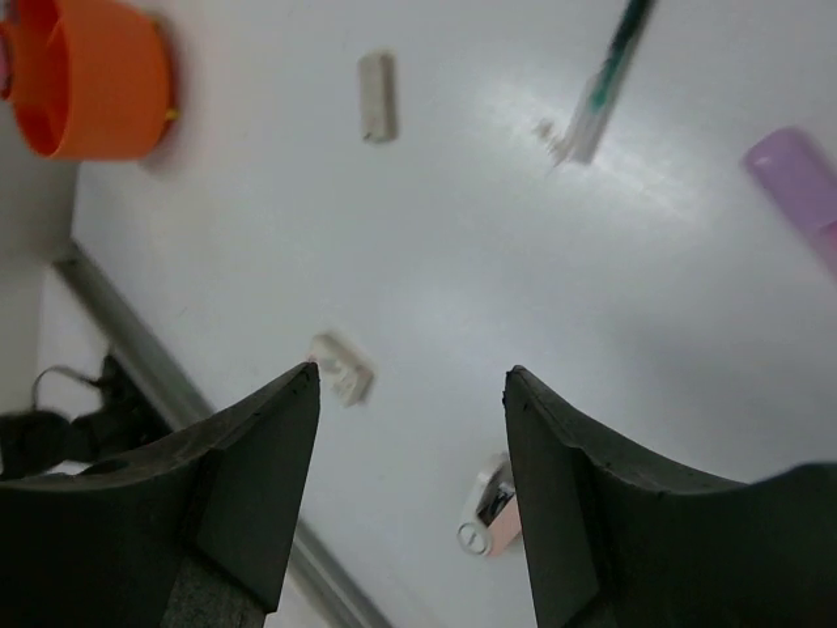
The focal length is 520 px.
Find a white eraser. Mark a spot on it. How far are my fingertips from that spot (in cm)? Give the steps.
Where the fingertips would meet: pixel (409, 376), depth ≈ 14.9 cm
White eraser: pixel (375, 68), depth ≈ 33.5 cm
Ahead = object depth − fingertip depth = 33.5 − 14.9 = 18.6 cm
Right of the fingertips ≈ -3.0 cm
Down from the fingertips ≈ -17.8 cm
Distance = √(ahead² + right² + down²) = √(18.6² + (-3.0)² + (-17.8)²) = 25.9 cm
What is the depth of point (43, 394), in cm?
81.3
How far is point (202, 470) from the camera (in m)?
0.08
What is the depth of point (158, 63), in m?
0.46
